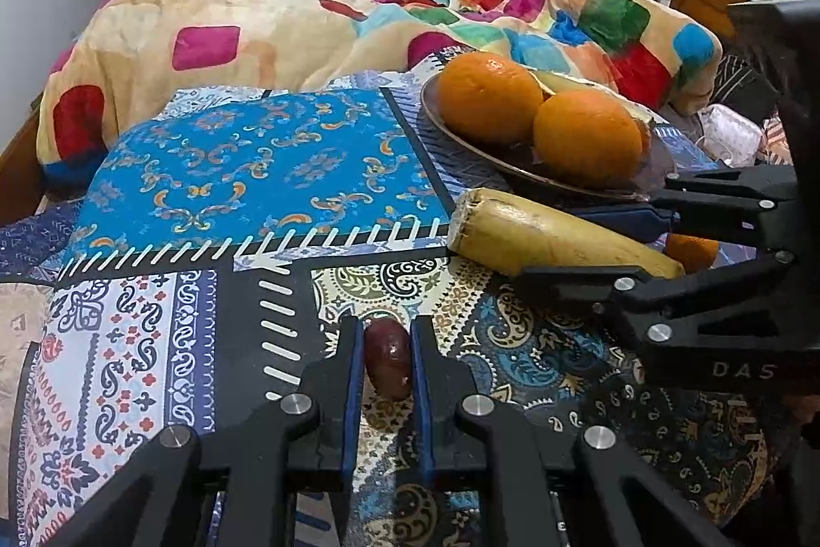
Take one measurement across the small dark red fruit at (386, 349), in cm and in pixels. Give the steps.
True size ≈ 2.9 cm
Opposite edges: (383, 315), (391, 402)
Apparent size = √((391 - 383)² + (402 - 315)²) = 87 px
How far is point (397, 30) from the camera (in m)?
0.46
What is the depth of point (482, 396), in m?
0.08
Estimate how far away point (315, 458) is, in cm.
6.7
